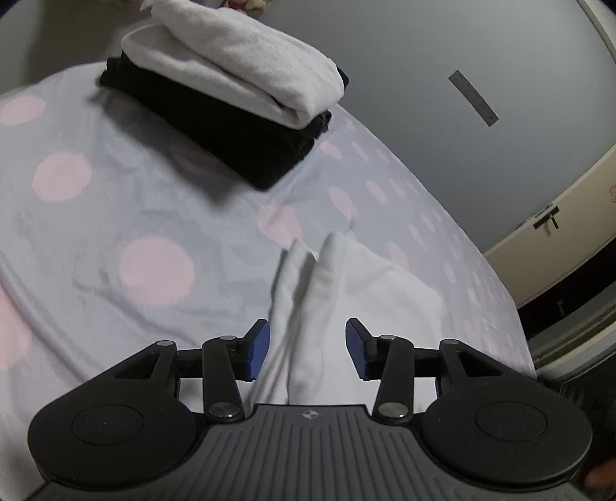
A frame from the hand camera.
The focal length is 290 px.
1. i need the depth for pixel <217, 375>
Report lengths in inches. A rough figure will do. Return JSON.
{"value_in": 3}
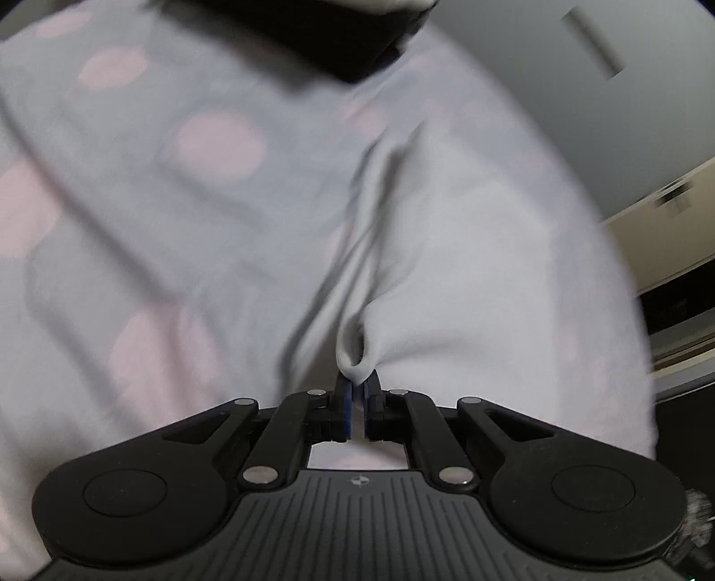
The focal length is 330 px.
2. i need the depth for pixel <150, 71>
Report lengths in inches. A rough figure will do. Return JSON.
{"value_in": 7}
